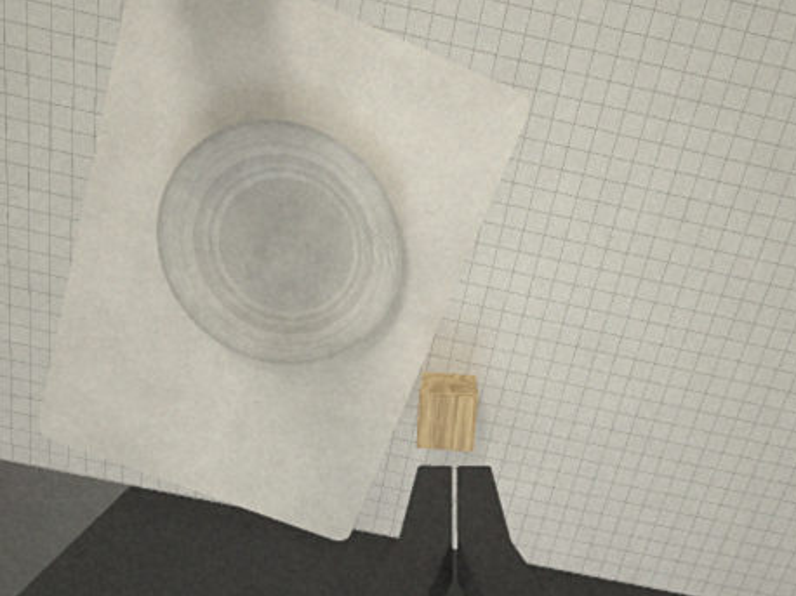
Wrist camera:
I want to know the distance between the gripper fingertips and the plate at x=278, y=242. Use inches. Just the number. 12.9
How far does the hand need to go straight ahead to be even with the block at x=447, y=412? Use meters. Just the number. 0.255
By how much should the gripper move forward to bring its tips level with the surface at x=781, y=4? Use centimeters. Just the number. 28.8
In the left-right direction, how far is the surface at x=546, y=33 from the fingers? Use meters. right by 0.067
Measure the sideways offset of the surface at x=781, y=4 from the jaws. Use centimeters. right by 23.3
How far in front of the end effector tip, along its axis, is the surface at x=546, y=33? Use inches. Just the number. 11.4
